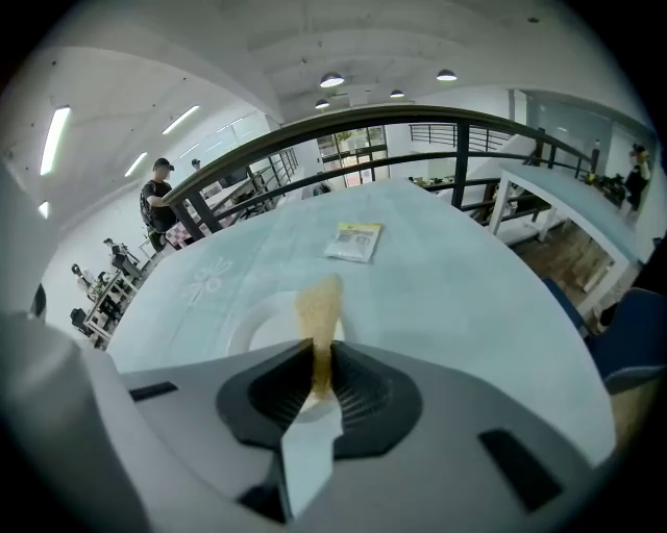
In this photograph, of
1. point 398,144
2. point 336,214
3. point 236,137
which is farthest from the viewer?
point 398,144

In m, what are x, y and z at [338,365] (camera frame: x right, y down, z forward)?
(0.008, 0.065, 0.093)

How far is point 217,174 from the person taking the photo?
1.813 ft

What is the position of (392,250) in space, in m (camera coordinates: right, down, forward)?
(0.110, -0.027, 0.249)

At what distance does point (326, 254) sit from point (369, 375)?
228 millimetres

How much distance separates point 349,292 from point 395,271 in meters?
0.074

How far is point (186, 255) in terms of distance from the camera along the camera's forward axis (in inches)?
20.08

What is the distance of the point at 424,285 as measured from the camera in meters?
0.187

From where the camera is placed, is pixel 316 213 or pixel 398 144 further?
pixel 398 144

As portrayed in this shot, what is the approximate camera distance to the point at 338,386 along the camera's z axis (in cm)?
9.3

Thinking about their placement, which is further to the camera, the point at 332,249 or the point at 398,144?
the point at 398,144

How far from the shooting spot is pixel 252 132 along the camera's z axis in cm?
315.9

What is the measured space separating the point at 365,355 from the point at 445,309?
0.141 m

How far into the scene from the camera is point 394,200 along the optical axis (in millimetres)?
371

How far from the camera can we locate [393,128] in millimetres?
4247

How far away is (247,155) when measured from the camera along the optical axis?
0.522 m

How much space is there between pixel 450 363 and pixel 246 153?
808 mm

